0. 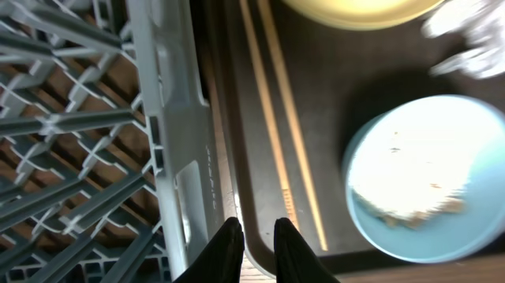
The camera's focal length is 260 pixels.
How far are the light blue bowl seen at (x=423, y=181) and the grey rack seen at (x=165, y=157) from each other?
8.0 inches
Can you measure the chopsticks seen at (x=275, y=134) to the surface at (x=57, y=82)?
7.4 inches
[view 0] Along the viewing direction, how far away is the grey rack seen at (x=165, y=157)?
4.7 inches
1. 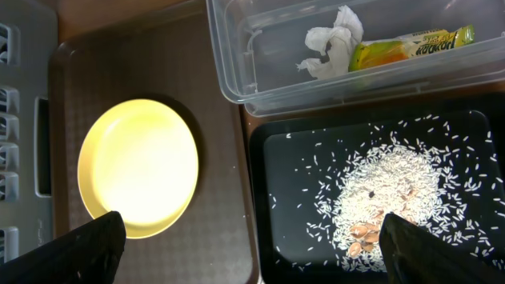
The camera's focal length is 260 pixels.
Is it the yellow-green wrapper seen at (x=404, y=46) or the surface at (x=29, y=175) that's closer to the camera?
The yellow-green wrapper seen at (x=404, y=46)
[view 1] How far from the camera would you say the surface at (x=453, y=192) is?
11.0 inches
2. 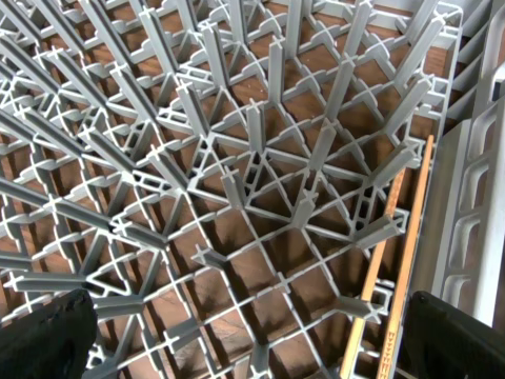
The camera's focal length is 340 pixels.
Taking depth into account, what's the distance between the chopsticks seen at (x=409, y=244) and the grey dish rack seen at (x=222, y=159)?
7.1 inches
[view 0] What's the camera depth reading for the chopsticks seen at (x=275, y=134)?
8.5 inches
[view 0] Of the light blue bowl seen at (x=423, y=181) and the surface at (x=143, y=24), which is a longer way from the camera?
The light blue bowl seen at (x=423, y=181)
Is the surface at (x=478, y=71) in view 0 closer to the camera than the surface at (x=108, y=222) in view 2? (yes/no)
Yes
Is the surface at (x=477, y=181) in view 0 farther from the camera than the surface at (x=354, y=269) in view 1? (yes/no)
No
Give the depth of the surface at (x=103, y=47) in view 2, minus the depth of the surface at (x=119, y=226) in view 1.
11.0 inches
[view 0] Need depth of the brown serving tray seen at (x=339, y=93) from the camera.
8.3 inches
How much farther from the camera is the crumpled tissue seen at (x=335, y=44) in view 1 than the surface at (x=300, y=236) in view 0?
8.3 inches
